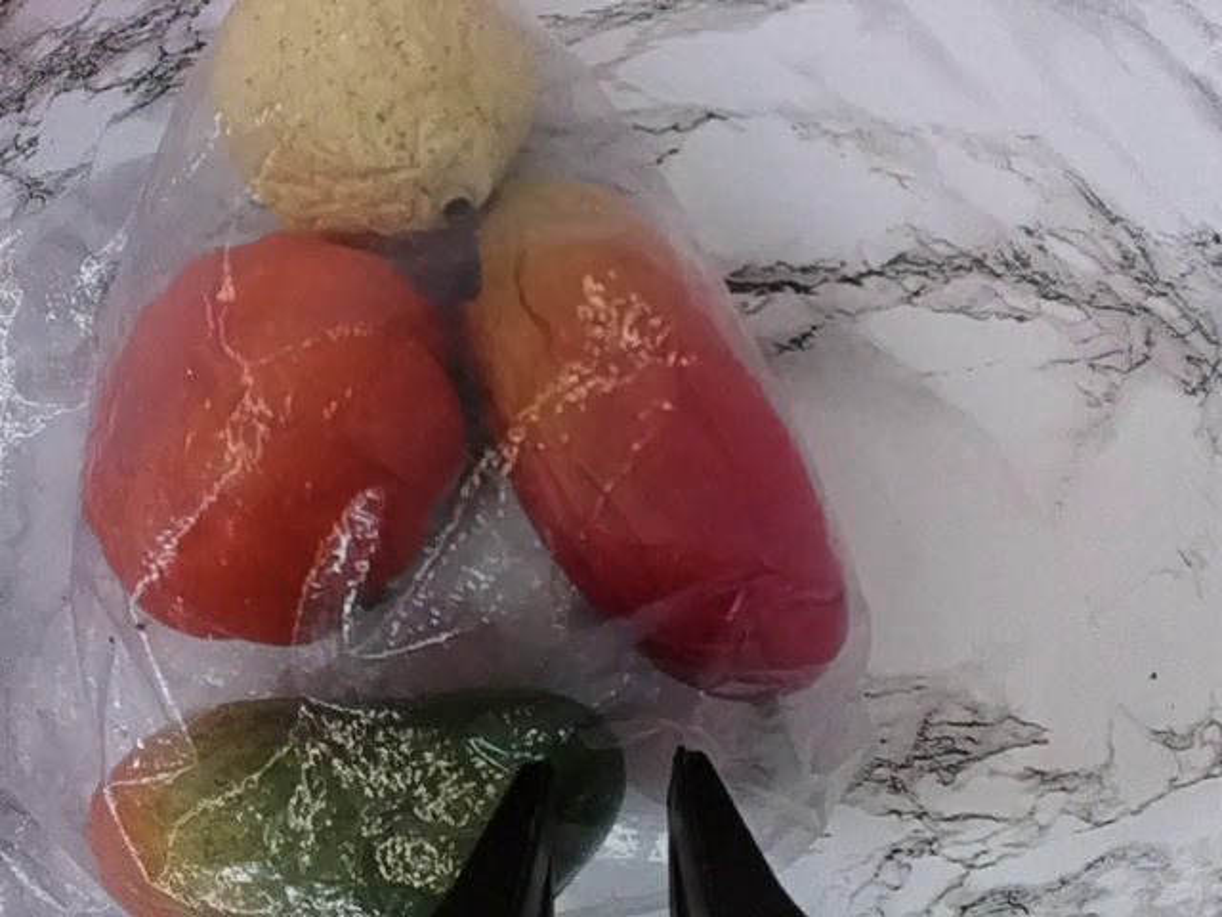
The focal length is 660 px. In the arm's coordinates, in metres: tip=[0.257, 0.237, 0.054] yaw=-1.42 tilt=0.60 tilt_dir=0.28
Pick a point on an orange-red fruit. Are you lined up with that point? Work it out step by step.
Orange-red fruit: at (277, 430)
Going straight down, the gripper lands at: (613, 772)
Gap right in the image ≈ -0.050 m
Gap up in the image ≈ 0.054 m
Image right, in the arm's axes = (cos(yaw), sin(yaw)) = (cos(-1.42), sin(-1.42)) = (0.150, -0.989)
Image up, in the arm's axes = (-sin(yaw), cos(yaw)) = (0.989, 0.150)
Move = gap right · image right + gap up · image up = -0.050 · (0.150, -0.989) + 0.054 · (0.989, 0.150) = (0.046, 0.058) m
Target = tip + move = (0.257, 0.237) + (0.046, 0.058) = (0.303, 0.295) m
Length of the move = √(0.046² + 0.058²) = 0.074 m
Lined up (within 0.02 m)? 0.074 ≥ 0.02, so no
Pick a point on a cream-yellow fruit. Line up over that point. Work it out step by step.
Cream-yellow fruit: at (371, 113)
Going straight down, the gripper lands at: (613, 772)
Gap right in the image ≈ -0.038 m
Gap up in the image ≈ 0.107 m
Image right, in the arm's axes = (cos(yaw), sin(yaw)) = (cos(-1.42), sin(-1.42)) = (0.150, -0.989)
Image up, in the arm's axes = (-sin(yaw), cos(yaw)) = (0.989, 0.150)
Move = gap right · image right + gap up · image up = -0.038 · (0.150, -0.989) + 0.107 · (0.989, 0.150) = (0.100, 0.054) m
Target = tip + move = (0.257, 0.237) + (0.100, 0.054) = (0.357, 0.291) m
Length of the move = √(0.100² + 0.054²) = 0.114 m
Lined up before the move (within 0.02 m)? 0.114 ≥ 0.02, so no
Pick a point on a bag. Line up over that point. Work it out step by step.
Bag: at (409, 491)
Going straight down, the gripper lands at: (613, 772)
Gap right in the image ≈ -0.032 m
Gap up in the image ≈ 0.046 m
Image right, in the arm's axes = (cos(yaw), sin(yaw)) = (cos(-1.42), sin(-1.42)) = (0.150, -0.989)
Image up, in the arm's axes = (-sin(yaw), cos(yaw)) = (0.989, 0.150)
Move = gap right · image right + gap up · image up = -0.032 · (0.150, -0.989) + 0.046 · (0.989, 0.150) = (0.041, 0.039) m
Target = tip + move = (0.257, 0.237) + (0.041, 0.039) = (0.298, 0.276) m
Length of the move = √(0.041² + 0.039²) = 0.057 m
Lined up before the move (within 0.02 m)? 0.057 ≥ 0.02, so no
